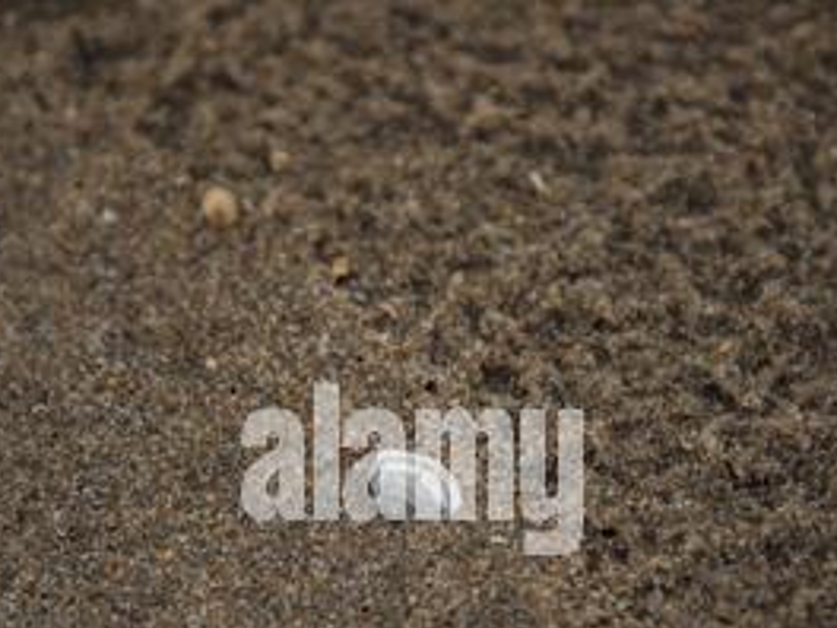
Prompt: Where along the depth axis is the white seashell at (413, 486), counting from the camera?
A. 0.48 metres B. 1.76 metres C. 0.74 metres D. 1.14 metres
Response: A

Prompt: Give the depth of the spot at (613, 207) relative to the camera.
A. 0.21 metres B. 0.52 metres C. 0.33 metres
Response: B

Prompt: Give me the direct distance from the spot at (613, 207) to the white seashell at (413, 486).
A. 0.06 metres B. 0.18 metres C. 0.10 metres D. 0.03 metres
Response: C

